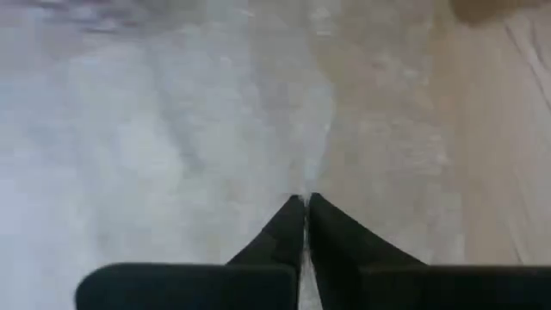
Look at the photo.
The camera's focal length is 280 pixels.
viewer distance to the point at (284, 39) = 0.140 m
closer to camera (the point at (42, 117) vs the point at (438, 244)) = The point at (438, 244)
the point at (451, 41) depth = 0.134 m
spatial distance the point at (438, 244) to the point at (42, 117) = 0.216 m
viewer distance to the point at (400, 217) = 0.130 m
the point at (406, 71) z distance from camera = 0.133 m
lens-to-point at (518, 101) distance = 0.128 m
